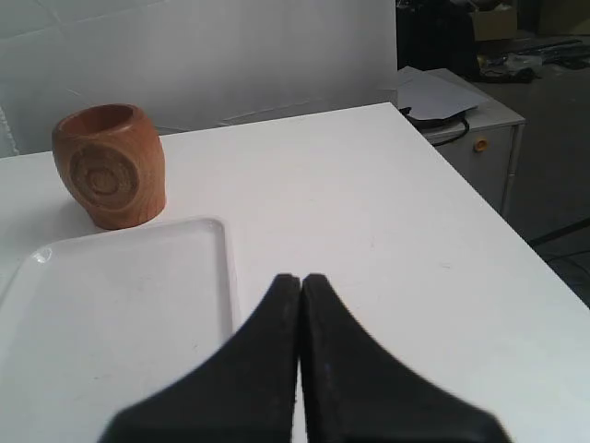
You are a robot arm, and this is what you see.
- Tell me the distance between the surface at column 168, row 153 and the surface at column 352, row 224. In centimeters, please.
- Approximately 32.8 centimetres
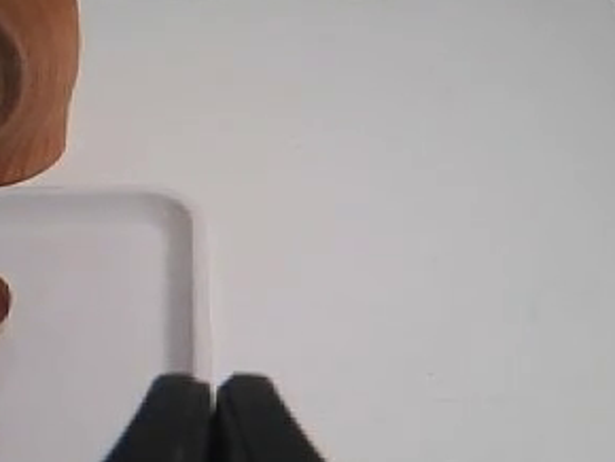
- Tell me the distance between the surface at column 327, row 113 and the surface at column 132, row 221. In centimeters, please.
- Approximately 15.7 centimetres
